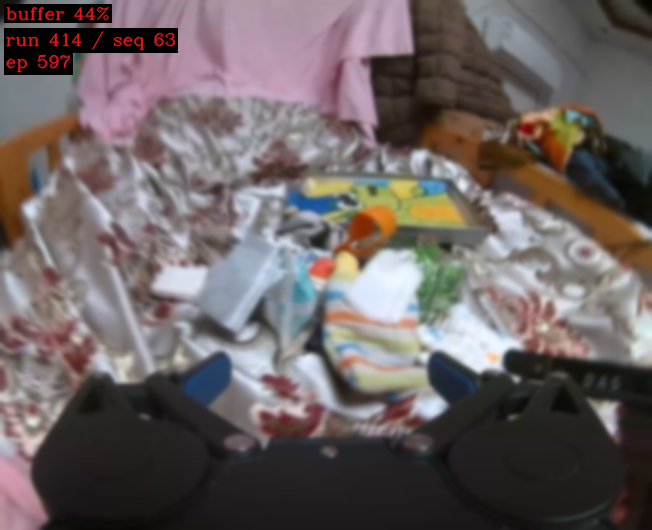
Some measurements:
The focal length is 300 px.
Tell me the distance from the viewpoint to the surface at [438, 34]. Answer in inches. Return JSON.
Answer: {"value_in": 27.7}
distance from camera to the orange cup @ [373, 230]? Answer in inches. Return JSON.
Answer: {"value_in": 14.9}
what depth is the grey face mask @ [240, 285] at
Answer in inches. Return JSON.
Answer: {"value_in": 10.6}
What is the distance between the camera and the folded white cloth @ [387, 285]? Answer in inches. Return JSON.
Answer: {"value_in": 12.4}
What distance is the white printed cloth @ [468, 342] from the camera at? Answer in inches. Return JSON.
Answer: {"value_in": 11.6}
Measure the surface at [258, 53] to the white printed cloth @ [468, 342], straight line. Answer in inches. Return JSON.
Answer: {"value_in": 46.5}
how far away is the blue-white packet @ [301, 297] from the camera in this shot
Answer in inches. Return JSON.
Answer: {"value_in": 10.8}
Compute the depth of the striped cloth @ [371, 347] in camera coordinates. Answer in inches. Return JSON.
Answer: {"value_in": 11.3}
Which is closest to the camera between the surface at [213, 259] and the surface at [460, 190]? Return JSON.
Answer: {"value": "surface at [213, 259]"}
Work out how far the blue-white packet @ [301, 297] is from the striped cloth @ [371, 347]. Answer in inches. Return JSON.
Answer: {"value_in": 3.2}
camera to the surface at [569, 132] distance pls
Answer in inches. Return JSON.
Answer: {"value_in": 19.5}
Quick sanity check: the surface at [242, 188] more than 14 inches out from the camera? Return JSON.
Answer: {"value": true}
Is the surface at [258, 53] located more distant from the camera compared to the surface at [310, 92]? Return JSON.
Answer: {"value": false}
